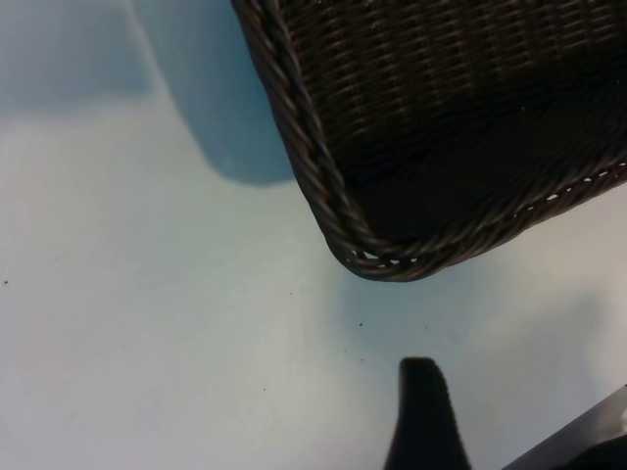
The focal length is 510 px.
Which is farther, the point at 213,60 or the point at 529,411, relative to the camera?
the point at 529,411

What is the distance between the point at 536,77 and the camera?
375 millimetres

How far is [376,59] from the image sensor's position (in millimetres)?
338

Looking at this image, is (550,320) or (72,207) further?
(550,320)

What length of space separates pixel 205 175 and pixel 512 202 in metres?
0.194

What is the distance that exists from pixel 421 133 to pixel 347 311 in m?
0.149

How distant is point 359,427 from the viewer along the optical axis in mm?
429

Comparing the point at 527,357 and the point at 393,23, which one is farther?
the point at 527,357

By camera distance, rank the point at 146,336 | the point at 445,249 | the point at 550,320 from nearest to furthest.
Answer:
the point at 445,249, the point at 146,336, the point at 550,320

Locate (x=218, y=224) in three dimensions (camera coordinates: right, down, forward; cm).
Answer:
(-7.0, 0.2, 35.2)

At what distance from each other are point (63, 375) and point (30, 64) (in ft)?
0.652

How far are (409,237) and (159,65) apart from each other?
0.189m

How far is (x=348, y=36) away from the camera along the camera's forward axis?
32.8 centimetres

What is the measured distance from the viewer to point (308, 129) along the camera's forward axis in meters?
0.236

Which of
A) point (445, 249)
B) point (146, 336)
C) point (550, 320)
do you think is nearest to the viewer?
point (445, 249)

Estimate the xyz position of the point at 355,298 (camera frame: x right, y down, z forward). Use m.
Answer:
(0.028, 0.060, 0.401)

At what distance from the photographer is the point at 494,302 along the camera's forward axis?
0.450 m

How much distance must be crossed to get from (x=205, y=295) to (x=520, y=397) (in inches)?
12.70

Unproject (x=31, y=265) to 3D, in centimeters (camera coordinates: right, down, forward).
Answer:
(-18.0, 2.8, 31.9)

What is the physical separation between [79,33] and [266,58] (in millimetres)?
145

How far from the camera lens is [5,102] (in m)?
0.295

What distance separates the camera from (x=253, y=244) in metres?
0.363

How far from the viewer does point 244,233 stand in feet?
1.178
